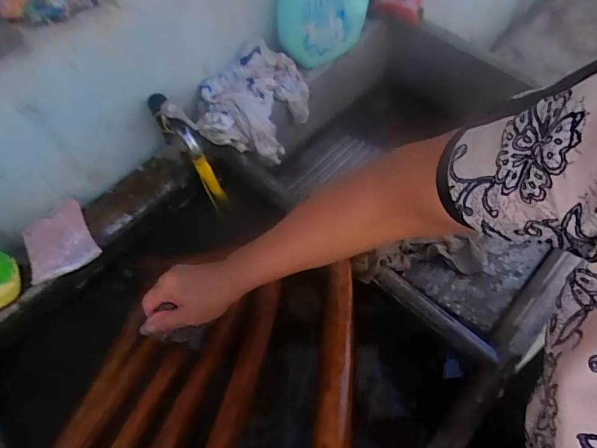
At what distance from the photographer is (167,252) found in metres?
0.660

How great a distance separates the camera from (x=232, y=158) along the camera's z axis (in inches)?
26.73

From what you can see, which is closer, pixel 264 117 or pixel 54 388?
pixel 54 388

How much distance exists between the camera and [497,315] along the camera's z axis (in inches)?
23.00

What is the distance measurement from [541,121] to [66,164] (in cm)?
62.6

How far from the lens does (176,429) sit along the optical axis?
385 millimetres

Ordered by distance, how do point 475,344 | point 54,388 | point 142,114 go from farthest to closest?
point 142,114, point 54,388, point 475,344

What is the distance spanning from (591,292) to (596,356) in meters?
0.038

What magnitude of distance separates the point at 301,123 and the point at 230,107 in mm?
164

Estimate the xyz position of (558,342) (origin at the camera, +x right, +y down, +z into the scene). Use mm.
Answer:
(164, 75, 263)

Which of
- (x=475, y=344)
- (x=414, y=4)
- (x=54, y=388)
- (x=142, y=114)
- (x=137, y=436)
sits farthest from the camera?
(x=414, y=4)

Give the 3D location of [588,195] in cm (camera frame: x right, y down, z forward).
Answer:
(15.2, -1.5, 21.9)

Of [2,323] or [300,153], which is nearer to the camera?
[2,323]

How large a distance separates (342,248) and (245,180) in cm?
31.1

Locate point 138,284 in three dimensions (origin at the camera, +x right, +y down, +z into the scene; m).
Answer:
(-0.250, 0.094, 0.650)

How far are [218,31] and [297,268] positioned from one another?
0.489 metres

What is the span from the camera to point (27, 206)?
618mm

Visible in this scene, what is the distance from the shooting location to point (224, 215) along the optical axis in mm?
700

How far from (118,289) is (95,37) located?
1.176 ft

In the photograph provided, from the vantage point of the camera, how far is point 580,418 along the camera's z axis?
0.226 metres

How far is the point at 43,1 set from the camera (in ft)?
1.747

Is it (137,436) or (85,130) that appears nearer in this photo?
(137,436)

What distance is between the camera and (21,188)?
0.612 m
